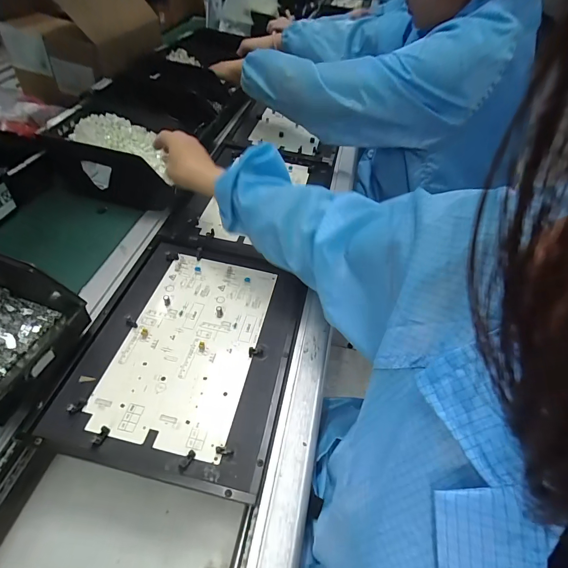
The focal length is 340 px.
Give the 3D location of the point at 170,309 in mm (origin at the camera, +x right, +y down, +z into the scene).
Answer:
(-165, 37, 495)

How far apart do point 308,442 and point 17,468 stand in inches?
13.00

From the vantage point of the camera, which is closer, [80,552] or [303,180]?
[80,552]

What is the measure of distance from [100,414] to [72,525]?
5.72 inches

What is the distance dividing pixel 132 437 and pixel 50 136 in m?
0.481

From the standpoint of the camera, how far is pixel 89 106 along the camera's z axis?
1.984 ft

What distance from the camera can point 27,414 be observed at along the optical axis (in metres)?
0.381

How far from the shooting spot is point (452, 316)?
0.212 meters

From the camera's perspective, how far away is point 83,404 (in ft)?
1.300

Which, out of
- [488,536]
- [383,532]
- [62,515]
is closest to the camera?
[488,536]

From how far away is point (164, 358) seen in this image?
44.7cm

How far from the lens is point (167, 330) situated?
1.557ft

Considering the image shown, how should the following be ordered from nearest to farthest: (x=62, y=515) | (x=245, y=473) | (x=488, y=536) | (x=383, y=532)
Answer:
(x=488, y=536) → (x=383, y=532) → (x=245, y=473) → (x=62, y=515)

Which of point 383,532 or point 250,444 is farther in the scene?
point 250,444

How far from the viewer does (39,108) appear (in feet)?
1.985

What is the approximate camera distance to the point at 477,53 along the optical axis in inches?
21.31

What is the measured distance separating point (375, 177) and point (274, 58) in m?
0.353

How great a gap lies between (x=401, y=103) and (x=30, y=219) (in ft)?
2.234

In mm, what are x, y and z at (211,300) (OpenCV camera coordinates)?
(-109, 24, 514)

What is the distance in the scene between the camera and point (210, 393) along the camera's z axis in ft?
1.393

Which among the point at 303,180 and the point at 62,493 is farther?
the point at 303,180

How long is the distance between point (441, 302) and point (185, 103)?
0.707 metres

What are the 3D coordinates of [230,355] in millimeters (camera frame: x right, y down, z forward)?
(-73, 97, 461)
